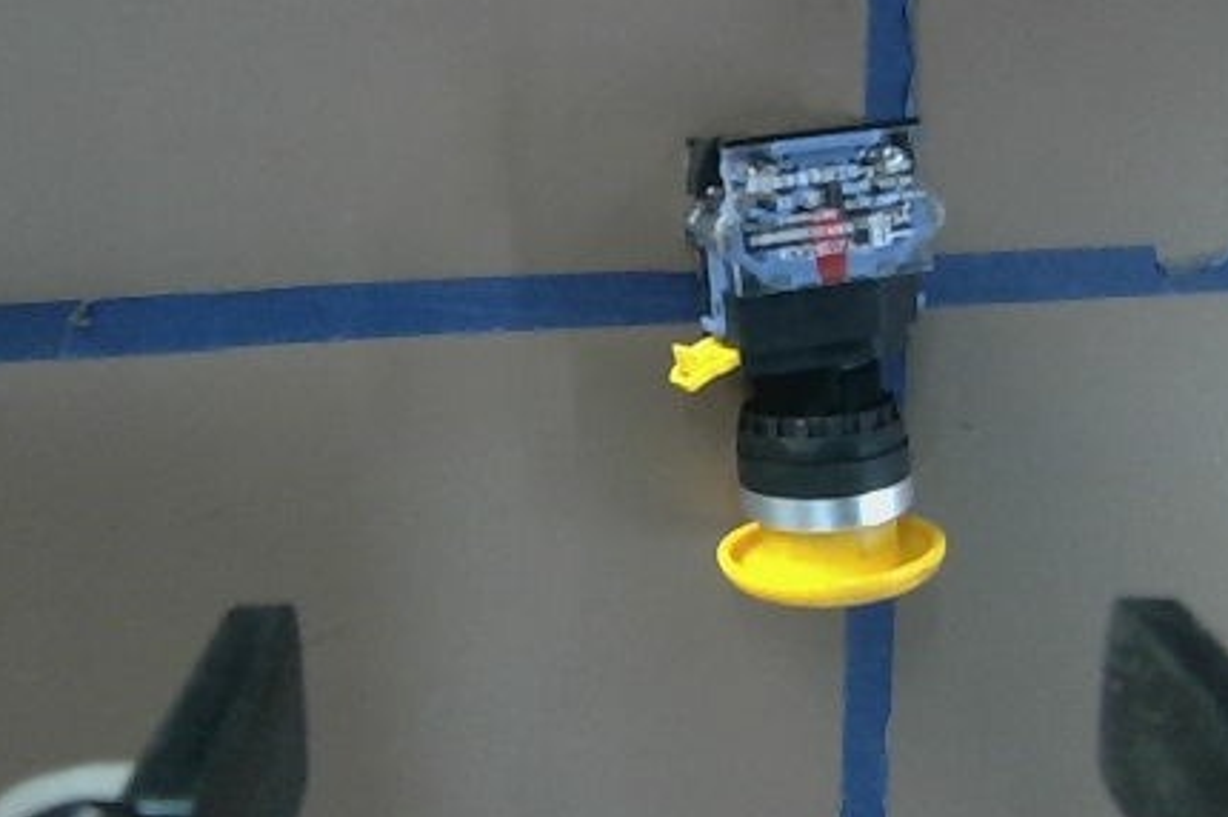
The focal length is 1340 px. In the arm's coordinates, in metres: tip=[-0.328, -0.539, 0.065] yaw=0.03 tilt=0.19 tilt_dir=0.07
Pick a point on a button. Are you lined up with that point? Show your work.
Button: at (815, 367)
Spot straight below the gripper: (590, 442)
Offset right in the picture ≈ 0.033 m
Offset up in the picture ≈ 0.018 m
Picture right, in the arm's axes = (cos(yaw), sin(yaw)) = (cos(0.03), sin(0.03)) = (1.000, 0.030)
Picture up, in the arm's axes = (-sin(yaw), cos(yaw)) = (-0.030, 1.000)
Move = offset right × picture right + offset up × picture up = 0.033 × (1.000, 0.030) + 0.018 × (-0.030, 1.000) = (0.032, 0.019) m
Goal = tip + move = (-0.328, -0.539) + (0.032, 0.019) = (-0.296, -0.520) m
Distance to move = √(0.032² + 0.019²) = 0.037 m
Lined up (within 0.02 m)? 0.037 ≥ 0.02, so no
